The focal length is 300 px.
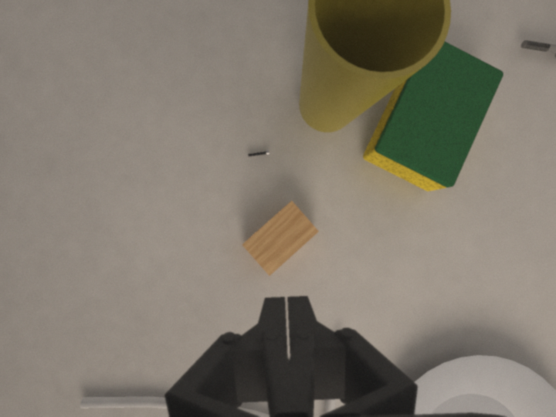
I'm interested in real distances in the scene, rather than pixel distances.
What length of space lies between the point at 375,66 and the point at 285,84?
7.4 centimetres

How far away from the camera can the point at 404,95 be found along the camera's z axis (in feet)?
0.708

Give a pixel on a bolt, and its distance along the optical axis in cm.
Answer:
(259, 154), 23.8 cm

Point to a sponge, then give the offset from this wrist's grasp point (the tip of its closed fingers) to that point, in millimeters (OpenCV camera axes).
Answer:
(434, 119), offset (109, -113, 83)

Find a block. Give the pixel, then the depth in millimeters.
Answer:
(280, 238), 218 millimeters

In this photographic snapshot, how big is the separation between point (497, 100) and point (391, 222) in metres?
0.140

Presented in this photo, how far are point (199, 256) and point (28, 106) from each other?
0.579 ft

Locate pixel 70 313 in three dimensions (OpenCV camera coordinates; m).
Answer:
(-0.157, 0.079, 0.227)

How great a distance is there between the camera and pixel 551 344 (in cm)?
24.6

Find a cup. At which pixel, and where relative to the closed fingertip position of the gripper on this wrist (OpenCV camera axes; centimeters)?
(365, 47), offset (5.4, -15.5, 6.5)

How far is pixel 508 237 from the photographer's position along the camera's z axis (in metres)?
0.249

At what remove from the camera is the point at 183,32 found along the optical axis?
0.795ft

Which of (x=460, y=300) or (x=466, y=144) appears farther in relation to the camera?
(x=460, y=300)

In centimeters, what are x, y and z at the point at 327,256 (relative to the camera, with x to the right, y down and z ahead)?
(4.0, 3.9, 24.0)

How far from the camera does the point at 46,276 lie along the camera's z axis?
22.7cm

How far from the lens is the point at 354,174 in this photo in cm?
24.4

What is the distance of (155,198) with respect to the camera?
23.5cm

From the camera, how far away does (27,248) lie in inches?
8.96

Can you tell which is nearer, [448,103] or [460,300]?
[448,103]

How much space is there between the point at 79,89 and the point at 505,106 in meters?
0.350
